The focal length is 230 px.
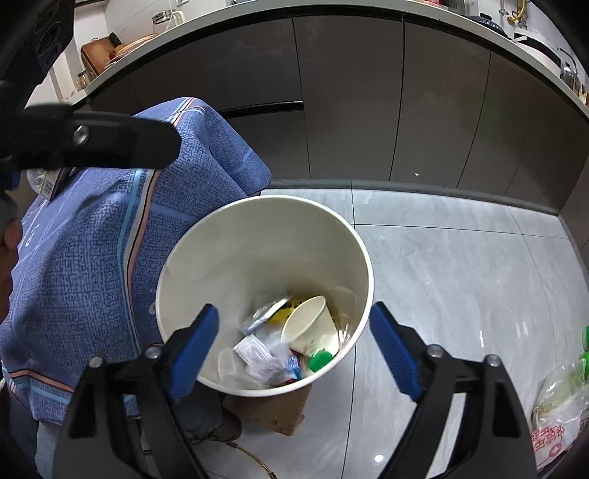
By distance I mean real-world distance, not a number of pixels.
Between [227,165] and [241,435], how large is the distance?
63.9cm

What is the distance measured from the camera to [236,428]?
419 mm

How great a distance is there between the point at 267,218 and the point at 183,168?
0.112m

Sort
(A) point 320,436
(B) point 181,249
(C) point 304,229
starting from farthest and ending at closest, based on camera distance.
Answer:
(A) point 320,436 → (C) point 304,229 → (B) point 181,249

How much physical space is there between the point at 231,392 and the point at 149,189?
166 mm

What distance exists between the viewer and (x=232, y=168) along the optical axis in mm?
330

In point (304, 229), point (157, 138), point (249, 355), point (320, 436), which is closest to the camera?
point (157, 138)

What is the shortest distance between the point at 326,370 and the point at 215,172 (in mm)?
203

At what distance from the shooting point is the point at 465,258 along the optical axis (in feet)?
2.188

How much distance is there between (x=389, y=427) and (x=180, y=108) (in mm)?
793

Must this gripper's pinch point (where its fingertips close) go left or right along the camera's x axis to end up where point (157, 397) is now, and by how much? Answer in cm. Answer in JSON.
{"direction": "left", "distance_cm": 4.4}

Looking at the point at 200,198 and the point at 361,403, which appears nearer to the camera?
the point at 200,198

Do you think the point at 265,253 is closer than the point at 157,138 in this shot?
No

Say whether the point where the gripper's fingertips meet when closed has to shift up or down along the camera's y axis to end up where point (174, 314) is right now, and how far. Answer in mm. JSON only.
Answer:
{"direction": "down", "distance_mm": 31}

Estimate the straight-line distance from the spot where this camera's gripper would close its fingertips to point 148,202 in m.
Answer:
0.144

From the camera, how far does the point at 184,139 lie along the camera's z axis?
18.2 cm

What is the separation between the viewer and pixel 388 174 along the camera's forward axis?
84.5cm

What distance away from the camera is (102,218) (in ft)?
0.389

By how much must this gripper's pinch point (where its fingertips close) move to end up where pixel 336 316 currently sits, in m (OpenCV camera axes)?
(0.059, 0.068, 0.190)

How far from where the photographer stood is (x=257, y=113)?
0.710 meters

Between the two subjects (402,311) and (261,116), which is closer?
(402,311)

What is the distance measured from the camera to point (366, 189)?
935 millimetres

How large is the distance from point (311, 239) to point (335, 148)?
65.6 cm

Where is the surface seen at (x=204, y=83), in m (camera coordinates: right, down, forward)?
(-0.323, -0.572, 0.607)

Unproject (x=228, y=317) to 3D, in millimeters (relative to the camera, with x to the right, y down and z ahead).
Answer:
(-102, 109, 322)

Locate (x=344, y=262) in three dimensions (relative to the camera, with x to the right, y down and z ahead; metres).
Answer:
(0.051, 0.018, 0.232)

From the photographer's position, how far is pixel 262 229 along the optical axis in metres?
0.271
